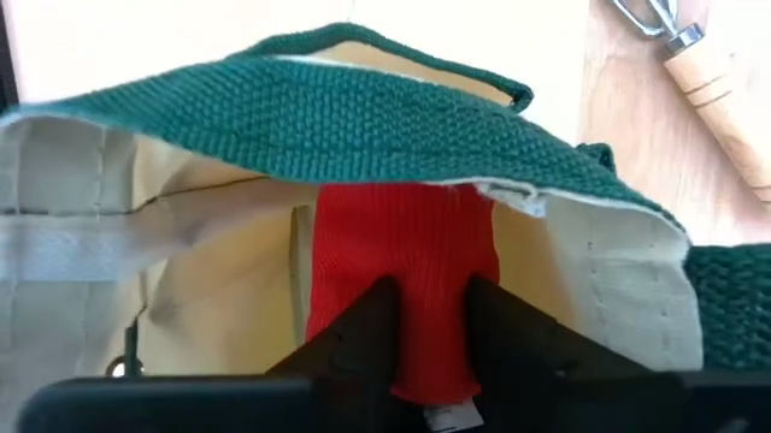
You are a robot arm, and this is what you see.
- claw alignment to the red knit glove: left 0.006 m, then up 0.020 m
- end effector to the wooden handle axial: 0.071 m
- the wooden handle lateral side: right
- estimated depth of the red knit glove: 0.096 m
